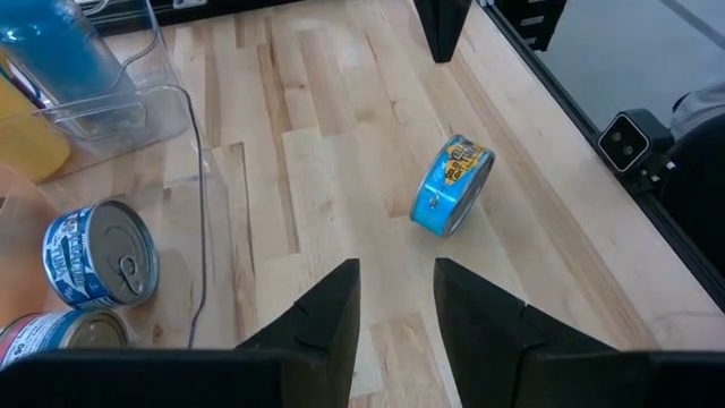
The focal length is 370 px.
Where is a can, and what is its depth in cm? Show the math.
Location: (451, 185)
Endpoints: (427, 227), (475, 144)
Size in the image = √((475 − 427)² + (227 − 144)²) = 96 px
Real size ≈ 7.6 cm
Depth = focal length × real size ÷ size in the image = 370 × 7.6 ÷ 96 = 29.3 cm
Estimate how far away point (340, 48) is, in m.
0.503
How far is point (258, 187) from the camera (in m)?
0.380
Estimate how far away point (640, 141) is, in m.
0.326
